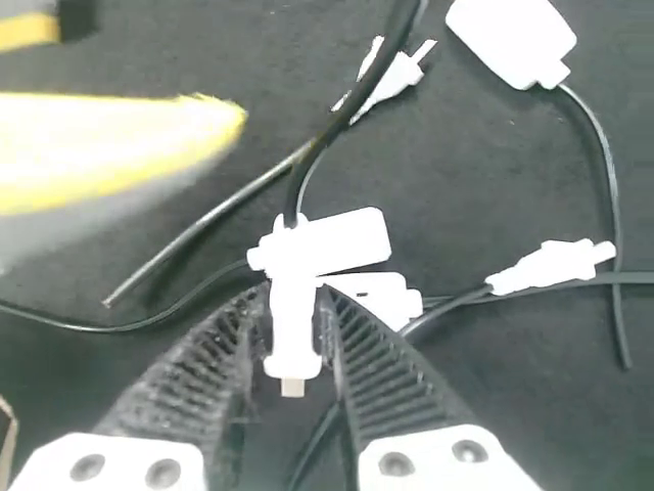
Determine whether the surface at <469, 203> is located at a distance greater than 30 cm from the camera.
No.

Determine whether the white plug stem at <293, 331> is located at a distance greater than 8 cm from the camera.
Yes.

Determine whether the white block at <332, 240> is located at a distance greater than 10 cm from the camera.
Yes.

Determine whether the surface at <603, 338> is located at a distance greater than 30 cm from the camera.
No.

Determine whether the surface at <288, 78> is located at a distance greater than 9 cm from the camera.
Yes.

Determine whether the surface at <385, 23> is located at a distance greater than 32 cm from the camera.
No.

